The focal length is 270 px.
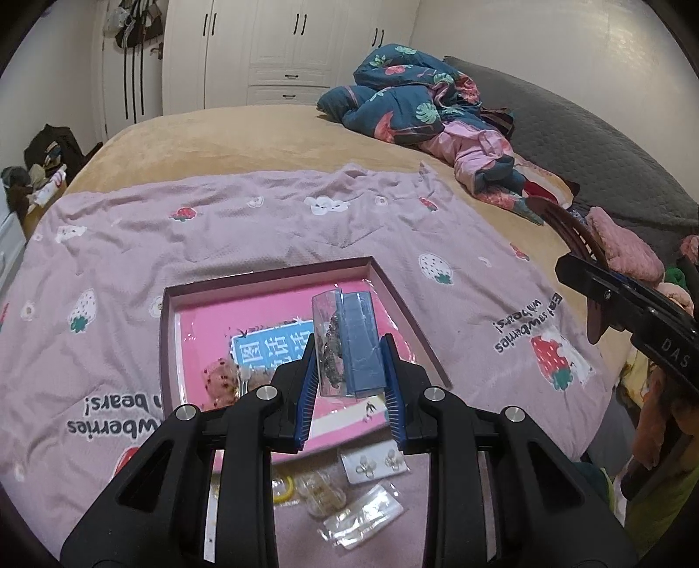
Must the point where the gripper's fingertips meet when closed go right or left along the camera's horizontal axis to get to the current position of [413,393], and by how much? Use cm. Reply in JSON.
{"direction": "right", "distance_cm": 2.1}

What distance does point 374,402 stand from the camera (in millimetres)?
285

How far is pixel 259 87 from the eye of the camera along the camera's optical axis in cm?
187.0

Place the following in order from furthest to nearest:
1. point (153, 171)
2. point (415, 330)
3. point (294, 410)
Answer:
1. point (153, 171)
2. point (415, 330)
3. point (294, 410)

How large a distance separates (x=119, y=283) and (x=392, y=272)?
16.96 inches

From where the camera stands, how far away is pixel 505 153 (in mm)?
726

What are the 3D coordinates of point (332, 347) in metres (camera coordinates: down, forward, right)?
(0.026, 0.100, -0.006)

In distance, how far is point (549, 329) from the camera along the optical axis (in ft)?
1.318

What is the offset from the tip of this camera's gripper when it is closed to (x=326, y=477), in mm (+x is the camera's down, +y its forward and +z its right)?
(147, 65, -21)

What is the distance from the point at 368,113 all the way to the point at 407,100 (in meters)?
0.177

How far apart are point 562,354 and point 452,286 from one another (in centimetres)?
25.3

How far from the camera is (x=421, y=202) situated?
23.95 inches

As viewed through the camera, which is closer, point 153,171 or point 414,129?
point 153,171

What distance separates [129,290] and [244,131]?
835 mm

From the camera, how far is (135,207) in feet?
1.355

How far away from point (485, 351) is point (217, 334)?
0.371 meters

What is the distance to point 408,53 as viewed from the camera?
3.171 ft

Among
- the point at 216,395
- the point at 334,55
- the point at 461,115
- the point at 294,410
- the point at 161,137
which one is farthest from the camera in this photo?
the point at 334,55

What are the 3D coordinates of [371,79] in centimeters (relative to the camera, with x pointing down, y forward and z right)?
(-95.3, 103.2, 10.6)

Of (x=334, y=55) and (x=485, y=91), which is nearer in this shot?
(x=485, y=91)

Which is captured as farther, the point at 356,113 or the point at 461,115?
the point at 356,113

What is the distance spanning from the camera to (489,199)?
78.8cm

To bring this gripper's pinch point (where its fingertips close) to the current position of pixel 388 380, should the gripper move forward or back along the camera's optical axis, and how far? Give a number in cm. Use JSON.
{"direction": "back", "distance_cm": 3.7}

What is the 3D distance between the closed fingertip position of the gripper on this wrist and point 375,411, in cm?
18.8

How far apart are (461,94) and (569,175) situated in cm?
74.1

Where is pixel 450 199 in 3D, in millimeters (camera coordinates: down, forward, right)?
(-215, 675, 275)

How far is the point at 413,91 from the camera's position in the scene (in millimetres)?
936
